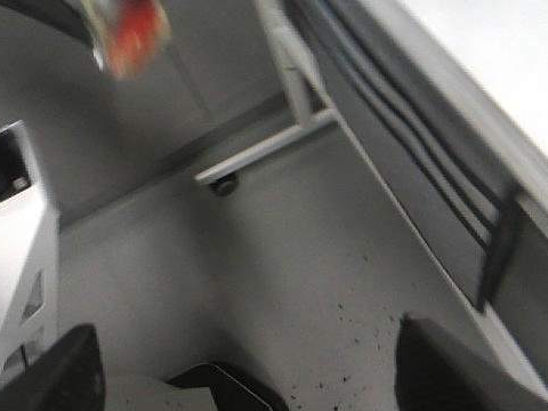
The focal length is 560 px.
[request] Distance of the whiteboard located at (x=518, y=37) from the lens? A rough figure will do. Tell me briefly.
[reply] Somewhere near 308 millimeters.
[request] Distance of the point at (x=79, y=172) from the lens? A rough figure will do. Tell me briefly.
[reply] Somewhere near 1269 millimeters.
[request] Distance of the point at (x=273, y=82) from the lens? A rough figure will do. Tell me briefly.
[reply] Somewhere near 1266 millimeters.
